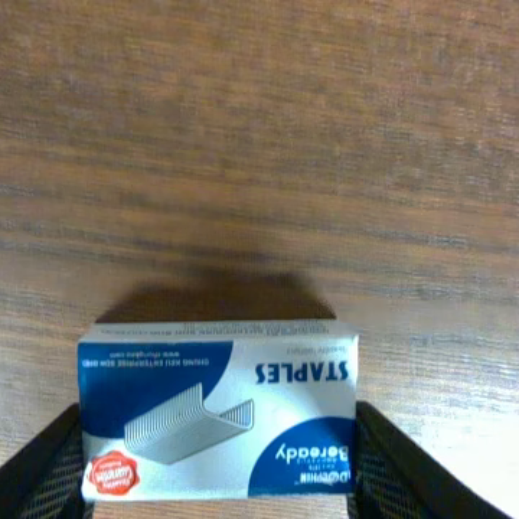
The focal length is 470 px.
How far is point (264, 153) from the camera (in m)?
0.094
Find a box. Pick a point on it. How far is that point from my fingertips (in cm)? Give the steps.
Where the fingertips would meet: at (221, 425), depth ≈ 9.5 cm
Box: at (219, 398), depth ≈ 8.3 cm
Ahead = object depth - fingertip depth = 8.3 - 9.5 = -1.2 cm
Right of the fingertips ≈ 0.0 cm
Down from the fingertips ≈ -0.9 cm
Total distance = √(ahead² + right² + down²) = √((-1.2)² + 0.0² + (-0.9)²) = 1.5 cm
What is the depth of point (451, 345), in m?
0.102
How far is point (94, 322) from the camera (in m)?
0.097
